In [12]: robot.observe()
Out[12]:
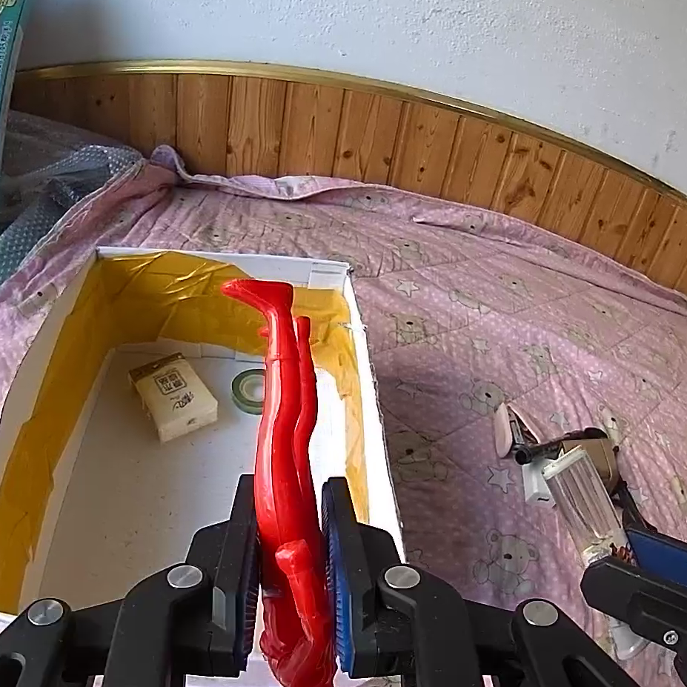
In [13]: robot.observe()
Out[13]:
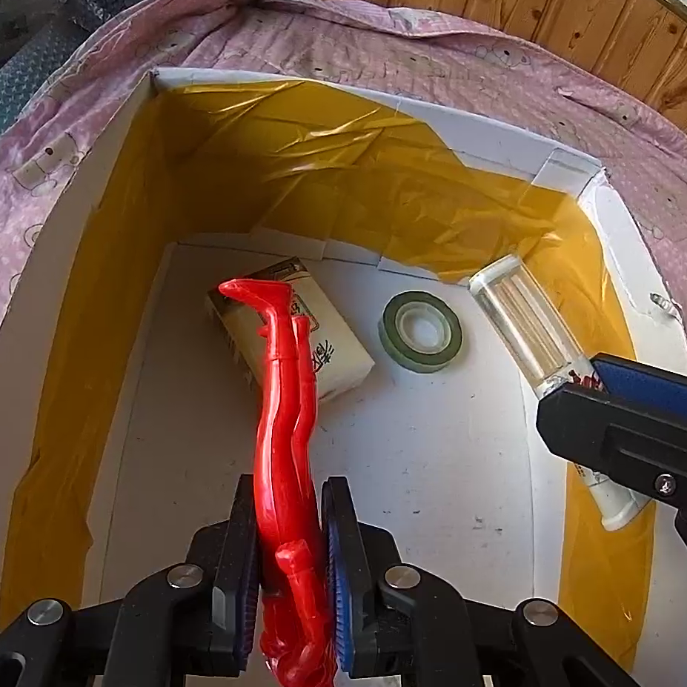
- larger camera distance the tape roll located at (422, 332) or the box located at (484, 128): the tape roll
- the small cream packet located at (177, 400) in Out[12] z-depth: 0.376 metres
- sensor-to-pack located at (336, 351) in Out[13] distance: 0.218 metres
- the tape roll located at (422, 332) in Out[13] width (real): 0.049 metres
